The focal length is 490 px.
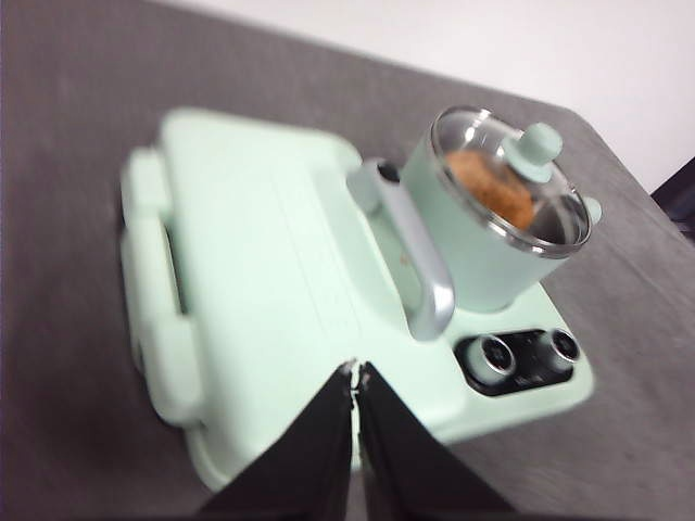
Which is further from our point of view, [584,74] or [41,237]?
[584,74]

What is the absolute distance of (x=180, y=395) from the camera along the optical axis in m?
0.25

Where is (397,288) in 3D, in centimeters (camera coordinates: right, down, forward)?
(2.9, 1.9, 34.0)

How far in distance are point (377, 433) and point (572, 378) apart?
0.38 m

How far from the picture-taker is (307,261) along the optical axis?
328 millimetres

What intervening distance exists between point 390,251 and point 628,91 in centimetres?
98.5

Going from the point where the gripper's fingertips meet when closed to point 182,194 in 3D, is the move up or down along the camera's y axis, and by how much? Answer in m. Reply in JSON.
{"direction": "up", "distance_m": 0.072}

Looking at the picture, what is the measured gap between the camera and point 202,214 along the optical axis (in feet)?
1.03

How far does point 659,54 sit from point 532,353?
0.90 meters

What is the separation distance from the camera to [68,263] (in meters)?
0.35

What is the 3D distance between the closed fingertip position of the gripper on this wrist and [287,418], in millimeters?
145

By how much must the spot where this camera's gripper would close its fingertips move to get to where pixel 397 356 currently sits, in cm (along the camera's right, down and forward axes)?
(2.5, 3.0, 18.6)

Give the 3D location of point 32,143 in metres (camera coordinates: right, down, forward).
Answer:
(-0.259, -0.094, 0.396)

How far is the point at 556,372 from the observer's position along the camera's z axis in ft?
1.35

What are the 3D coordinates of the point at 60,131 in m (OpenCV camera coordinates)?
(-0.248, -0.108, 0.416)

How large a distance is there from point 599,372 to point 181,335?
462mm

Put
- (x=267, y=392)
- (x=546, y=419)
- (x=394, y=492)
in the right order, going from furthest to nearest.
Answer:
(x=546, y=419) > (x=267, y=392) > (x=394, y=492)

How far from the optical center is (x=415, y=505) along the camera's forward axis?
0.07 meters

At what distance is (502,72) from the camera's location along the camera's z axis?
0.90 m

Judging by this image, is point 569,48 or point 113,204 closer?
point 113,204

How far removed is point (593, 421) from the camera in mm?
488

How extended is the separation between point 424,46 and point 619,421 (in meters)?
0.60

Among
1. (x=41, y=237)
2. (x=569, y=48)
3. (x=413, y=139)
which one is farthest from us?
(x=569, y=48)

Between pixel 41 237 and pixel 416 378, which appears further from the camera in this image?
pixel 41 237

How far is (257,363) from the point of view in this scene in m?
0.27

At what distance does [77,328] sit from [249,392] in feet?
0.48

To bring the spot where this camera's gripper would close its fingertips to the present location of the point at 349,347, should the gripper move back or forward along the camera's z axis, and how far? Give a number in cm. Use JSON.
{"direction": "forward", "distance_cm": 17.4}
